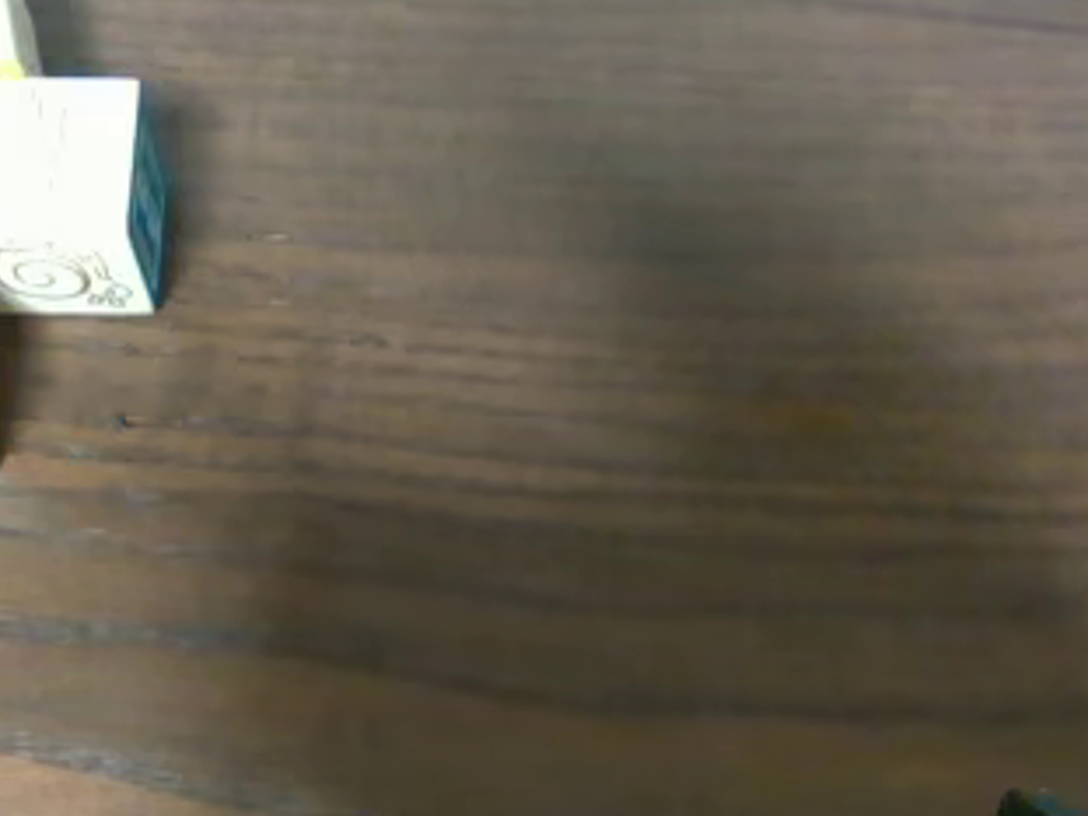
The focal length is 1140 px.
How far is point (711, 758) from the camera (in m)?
0.185
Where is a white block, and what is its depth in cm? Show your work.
Pixel: (61, 190)
Edge pixels: (54, 78), (54, 313)
Size in the image = 313 - 78 = 235 px
Physical size ≈ 3.9 cm
Distance from the camera = focal length × physical size / size in the image = 1140 × 3.9 / 235 = 18.9 cm
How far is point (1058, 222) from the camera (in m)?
0.220
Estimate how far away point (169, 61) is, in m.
0.225
